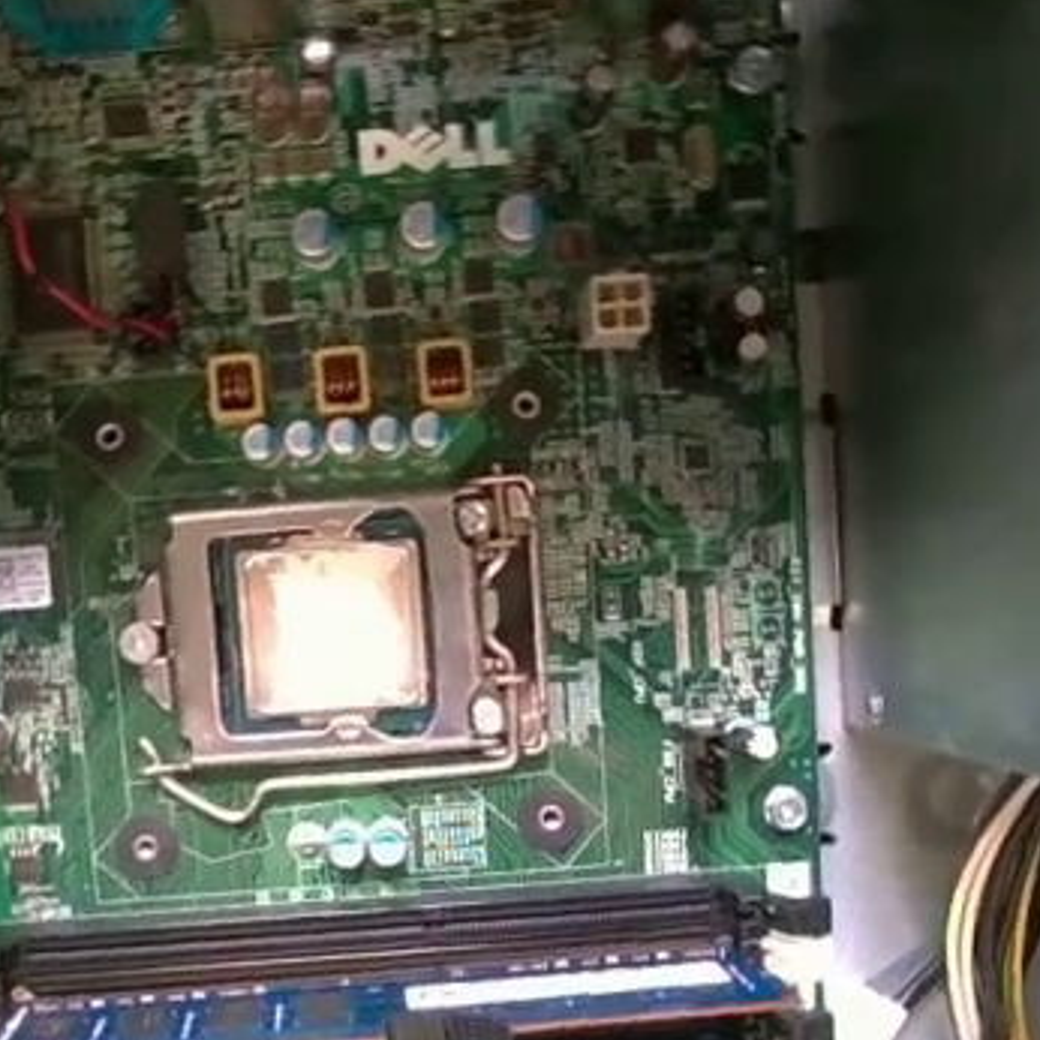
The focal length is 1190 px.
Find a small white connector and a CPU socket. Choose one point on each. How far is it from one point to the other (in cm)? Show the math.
Small white connector: pixel (620, 299), depth: about 20.1 cm
CPU socket: pixel (311, 635), depth: about 21.3 cm
Gap across the image: about 7.8 cm
Depth gap = 21.3 - 20.1 = 1.2 cm
Straight-line distance = sqrt(gap across the image^2 + depth gap^2) = sqrt(7.8^2 + 1.2^2) = 7.9 cm
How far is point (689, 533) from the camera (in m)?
0.216
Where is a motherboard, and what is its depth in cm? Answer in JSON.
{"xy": [178, 434], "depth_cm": 21.4}
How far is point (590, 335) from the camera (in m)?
0.205
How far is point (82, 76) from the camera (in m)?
0.209
